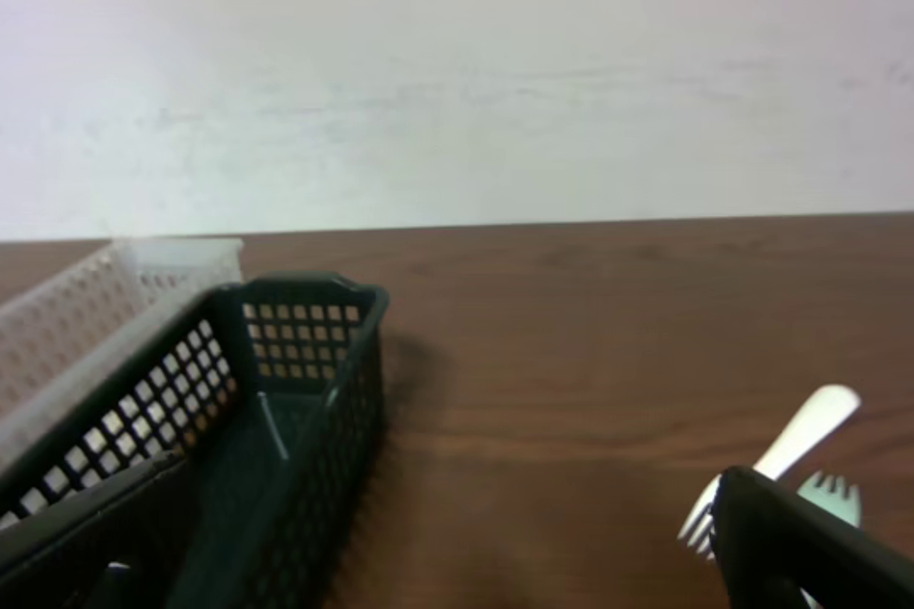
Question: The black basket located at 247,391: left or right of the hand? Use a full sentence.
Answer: With the gripper as reference, the black basket located at 247,391 sits to the left.

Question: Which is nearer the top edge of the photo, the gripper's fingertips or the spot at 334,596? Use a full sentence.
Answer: The gripper's fingertips are closer to the top edge than the spot at 334,596.

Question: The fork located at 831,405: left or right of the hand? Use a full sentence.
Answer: With the gripper as reference, the fork located at 831,405 sits to the right.

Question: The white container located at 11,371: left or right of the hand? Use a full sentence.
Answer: With the gripper as reference, the white container located at 11,371 sits to the left.

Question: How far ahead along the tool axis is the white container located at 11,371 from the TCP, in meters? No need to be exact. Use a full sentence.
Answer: The remaining forward travel before the fingers are even with the white container located at 11,371 is 0.24m.

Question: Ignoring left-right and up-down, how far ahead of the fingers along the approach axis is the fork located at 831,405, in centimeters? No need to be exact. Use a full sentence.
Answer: The approach-axis offset between the TCP and the fork located at 831,405 is 20cm.

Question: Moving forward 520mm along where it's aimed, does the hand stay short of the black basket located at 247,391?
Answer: no

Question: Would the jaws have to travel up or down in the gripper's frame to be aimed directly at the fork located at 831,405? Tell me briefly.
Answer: Shift down.

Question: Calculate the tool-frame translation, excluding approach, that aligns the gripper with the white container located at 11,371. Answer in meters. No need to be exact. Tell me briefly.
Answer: Shift 0.30m to the left and 0.12m down.

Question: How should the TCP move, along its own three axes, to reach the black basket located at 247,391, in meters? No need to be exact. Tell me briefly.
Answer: It's 0.14m to the left, 0.14m down and 0.25m forward.

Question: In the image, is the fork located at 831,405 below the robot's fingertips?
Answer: No.

